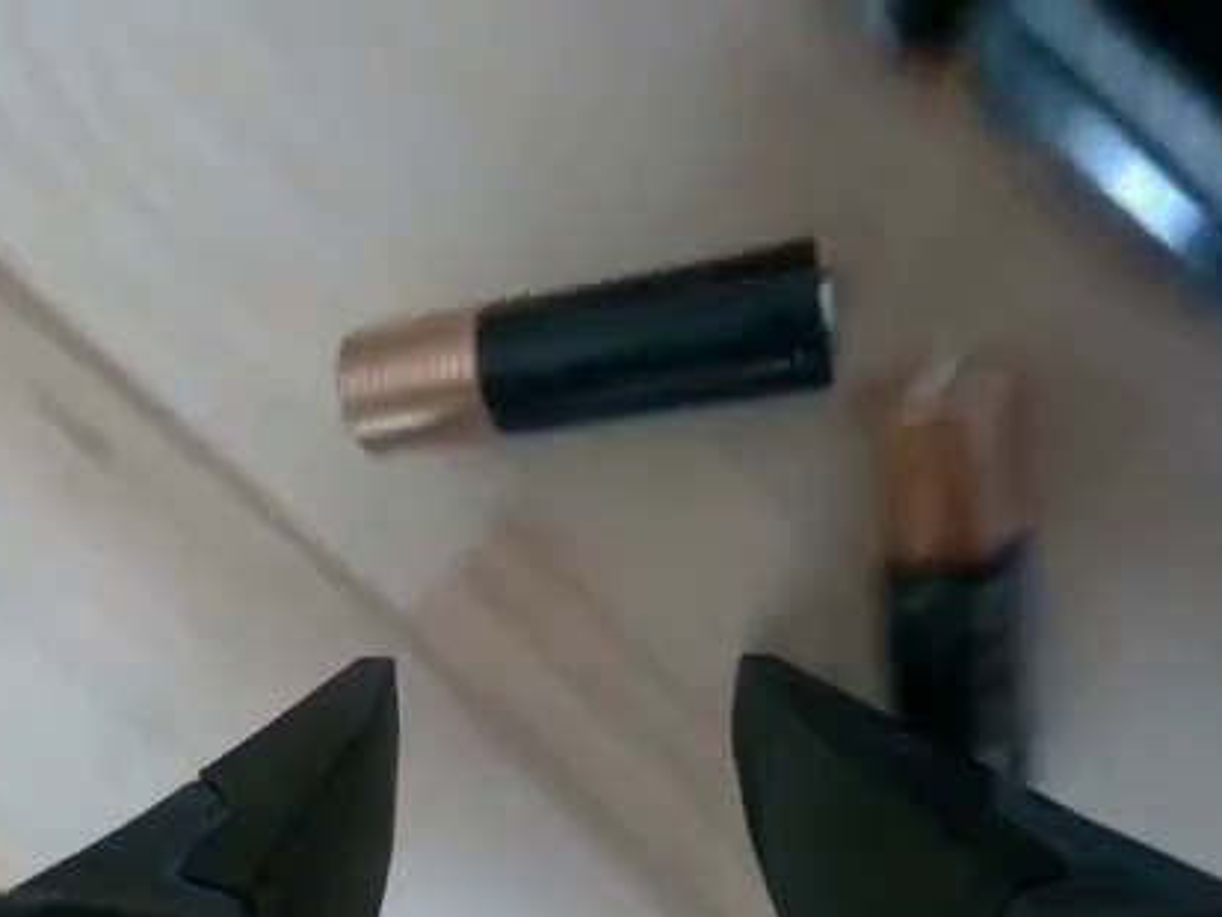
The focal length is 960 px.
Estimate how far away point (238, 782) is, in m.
0.074
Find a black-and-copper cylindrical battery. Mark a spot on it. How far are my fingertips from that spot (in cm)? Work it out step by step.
Where the fingertips would meet: pixel (563, 706), depth ≈ 10.9 cm
Black-and-copper cylindrical battery: pixel (705, 335), depth ≈ 9.1 cm
Ahead = object depth - fingertip depth = 9.1 - 10.9 = -1.8 cm
Right of the fingertips ≈ 1.2 cm
Down from the fingertips ≈ -3.8 cm
Total distance = √(ahead² + right² + down²) = √((-1.8)² + 1.2² + (-3.8)²) = 4.4 cm
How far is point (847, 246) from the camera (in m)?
0.090
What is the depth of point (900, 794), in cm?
7.1
